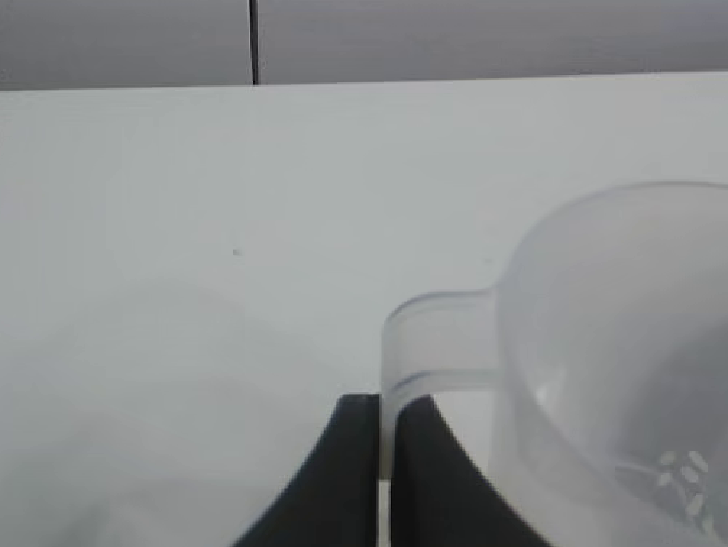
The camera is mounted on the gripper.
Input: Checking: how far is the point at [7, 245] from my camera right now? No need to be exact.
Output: 29cm.
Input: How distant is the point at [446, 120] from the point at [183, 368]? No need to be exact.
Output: 19cm.
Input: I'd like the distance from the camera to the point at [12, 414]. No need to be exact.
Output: 24cm.
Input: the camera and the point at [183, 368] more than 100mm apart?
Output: Yes.
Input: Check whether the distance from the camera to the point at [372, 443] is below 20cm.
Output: Yes.
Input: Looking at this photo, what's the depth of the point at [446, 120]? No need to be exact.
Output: 37cm.
